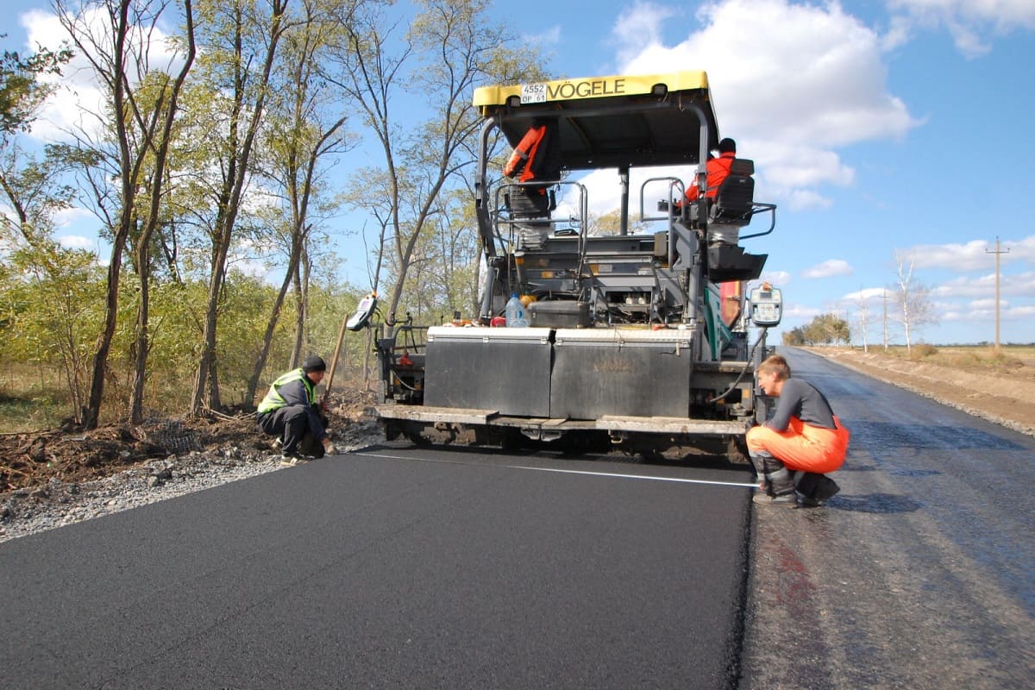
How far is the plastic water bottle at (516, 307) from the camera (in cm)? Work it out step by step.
Edge pixels: (514, 291), (518, 327)
True size ~ 37.5 cm
Apparent size = sqrt((518 - 514)**2 + (327 - 291)**2) = 36 px
Focal length ~ 720 px
Distance from the camera = focal length * true size / apparent size = 720 * 37.5 / 36 = 750.0 cm
